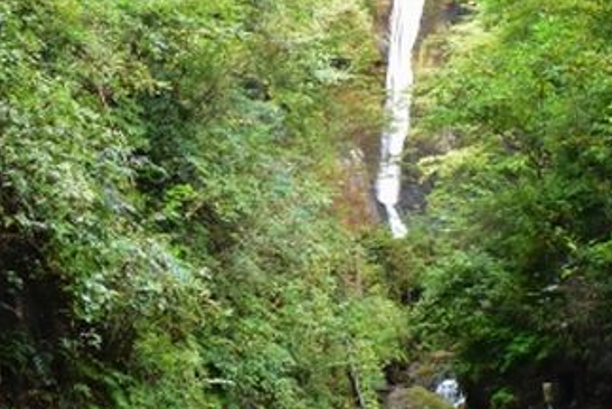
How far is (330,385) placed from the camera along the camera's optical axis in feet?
63.5

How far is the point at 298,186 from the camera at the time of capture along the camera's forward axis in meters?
17.7

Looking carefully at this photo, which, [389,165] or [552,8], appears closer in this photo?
[552,8]

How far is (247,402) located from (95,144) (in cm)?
724

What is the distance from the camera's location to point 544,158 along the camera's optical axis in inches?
771

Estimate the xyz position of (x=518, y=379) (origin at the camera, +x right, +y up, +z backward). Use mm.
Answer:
(3919, -3301, -20460)

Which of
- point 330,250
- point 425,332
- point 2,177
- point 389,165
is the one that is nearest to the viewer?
point 2,177

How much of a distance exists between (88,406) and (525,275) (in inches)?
403

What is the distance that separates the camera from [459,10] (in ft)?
116

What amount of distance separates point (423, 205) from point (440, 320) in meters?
12.0

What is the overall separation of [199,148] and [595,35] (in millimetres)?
5654

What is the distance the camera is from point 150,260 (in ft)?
32.5

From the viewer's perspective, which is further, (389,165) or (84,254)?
(389,165)

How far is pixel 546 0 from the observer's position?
1616cm

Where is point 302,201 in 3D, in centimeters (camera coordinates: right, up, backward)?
(-8, 4, -1757)

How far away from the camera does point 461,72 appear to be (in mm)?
20356

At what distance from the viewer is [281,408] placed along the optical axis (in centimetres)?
1684

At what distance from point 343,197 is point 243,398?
13.4 meters

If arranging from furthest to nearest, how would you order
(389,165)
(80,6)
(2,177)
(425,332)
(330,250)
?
1. (389,165)
2. (425,332)
3. (330,250)
4. (80,6)
5. (2,177)

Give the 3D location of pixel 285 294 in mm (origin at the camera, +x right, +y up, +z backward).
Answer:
(-346, -1441, -16936)

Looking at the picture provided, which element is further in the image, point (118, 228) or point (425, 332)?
point (425, 332)

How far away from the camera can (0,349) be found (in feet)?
34.1

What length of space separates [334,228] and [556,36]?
19.9ft
